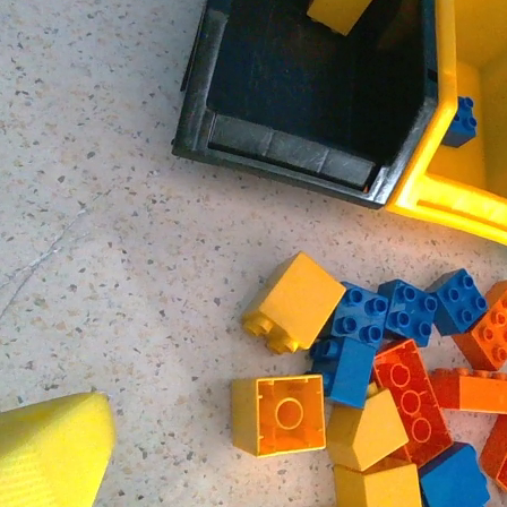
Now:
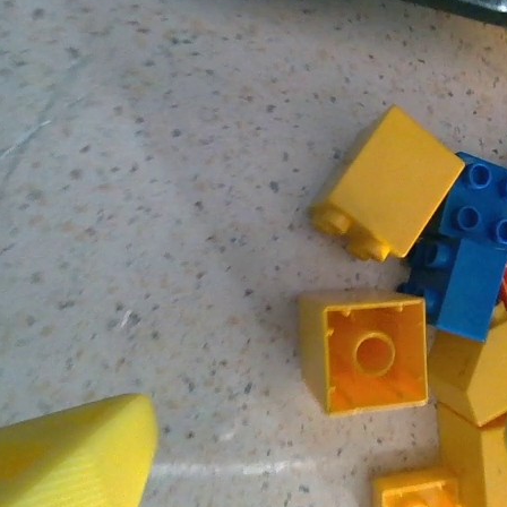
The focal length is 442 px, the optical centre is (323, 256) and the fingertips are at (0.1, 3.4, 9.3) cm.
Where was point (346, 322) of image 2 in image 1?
[270, 390]
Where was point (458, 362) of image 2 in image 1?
[346, 426]
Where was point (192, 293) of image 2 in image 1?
[152, 379]
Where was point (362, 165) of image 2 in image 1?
[279, 287]
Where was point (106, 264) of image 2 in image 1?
[87, 355]
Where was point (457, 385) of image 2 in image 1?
[346, 443]
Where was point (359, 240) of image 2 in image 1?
[277, 338]
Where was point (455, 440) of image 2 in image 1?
[347, 491]
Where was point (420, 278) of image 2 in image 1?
[319, 367]
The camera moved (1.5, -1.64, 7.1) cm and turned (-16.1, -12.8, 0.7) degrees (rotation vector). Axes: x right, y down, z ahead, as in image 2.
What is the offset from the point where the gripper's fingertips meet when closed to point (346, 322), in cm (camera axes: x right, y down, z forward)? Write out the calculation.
Same point in image 1: (270, 390)
Lens distortion: small
Corrected for the turn = (270, 390) rotated by (16.1, 12.8, -0.7) degrees = (371, 261)
Parallax in y = 261 - 322 = -61 px
Pixels from centre = 261 - 256 = 5 px
Depth = (focal length * move down - pixels from centre * move ahead) / parallax = (442 * (-1.64) - 5 * 7.1) / (-61) = (-724.88 - 35.5) / (-61) = -760.38 / (-61) = 12.5 cm
Right of the camera = (x - centre x) * depth / focal length = (346 - 323) * 12.5 / 442 = 0.7 cm
Down from the camera = (y - centre y) * depth / focal length = (322 - 256) * 12.5 / 442 = 1.9 cm
From the fingertips = (right, down, depth) - fingertips = (0.7, 1.9, 12.5) - (0.1, 3.4, 9.3) = (0.6, -1.5, 3.2) cm
Between the fingers? no
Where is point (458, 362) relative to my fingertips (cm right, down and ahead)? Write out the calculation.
Same point in image 1: (346, 426)
Lens distortion: small
Corrected for the turn = (346, 426) rotated by (16.1, 12.8, -0.7) degrees = (445, 296)
Parallax in y = 296 - 362 = -66 px
Pixels from centre = 296 - 256 = 40 px
Depth = (focal length * move down - pixels from centre * move ahead) / parallax = (442 * (-1.64) - 40 * 7.1) / (-66) = (-724.88 - 284) / (-66) = -1008.88 / (-66) = 15.3 cm
Right of the camera = (x - centre x) * depth / focal length = (458 - 323) * 15.3 / 442 = 4.7 cm
Down from the camera = (y - centre y) * depth / focal length = (362 - 256) * 15.3 / 442 = 3.7 cm
From the fingertips = (right, down, depth) - fingertips = (4.7, 3.7, 15.3) - (0.1, 3.4, 9.3) = (4.6, 0.3, 6.0) cm
Between the fingers? no
